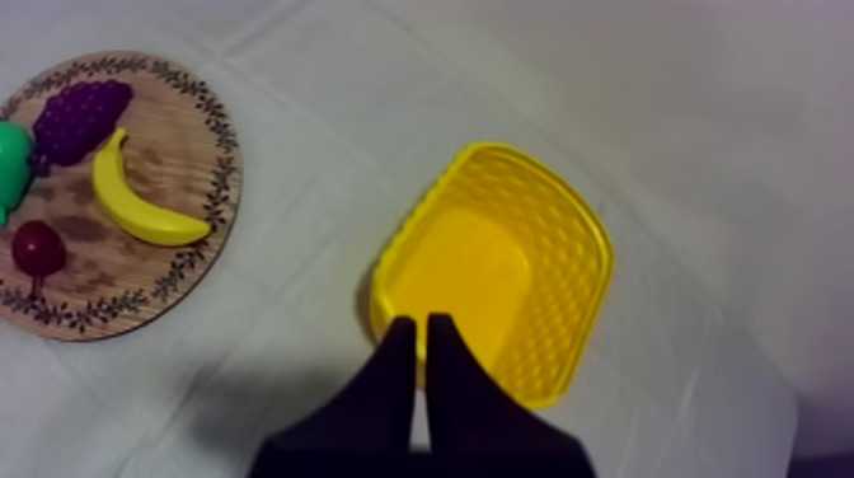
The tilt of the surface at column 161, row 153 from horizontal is 3°.
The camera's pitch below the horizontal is 60°.
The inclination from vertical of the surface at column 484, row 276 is 89°.
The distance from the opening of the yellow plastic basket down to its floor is 10.3 cm.
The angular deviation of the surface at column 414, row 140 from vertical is 90°.
